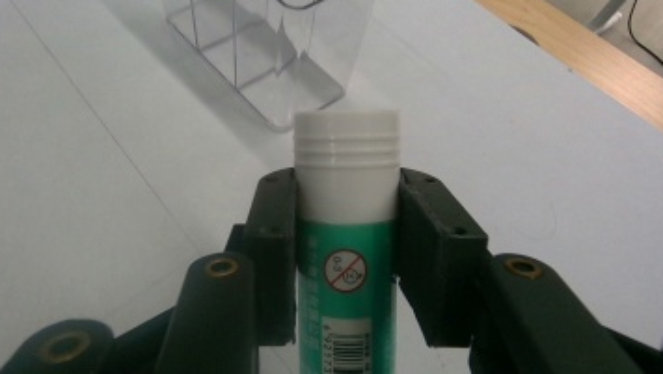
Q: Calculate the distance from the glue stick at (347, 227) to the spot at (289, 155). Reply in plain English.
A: Roughly 0.158 metres in a straight line.
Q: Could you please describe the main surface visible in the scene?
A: It is a flat, pale grey or white surface with a few thin lines across it and a wood-coloured strip beyond its edge.
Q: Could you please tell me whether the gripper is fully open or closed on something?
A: Closed on an object
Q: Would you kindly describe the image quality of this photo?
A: The photo is somewhat soft and grainy, with fairly dull lighting.
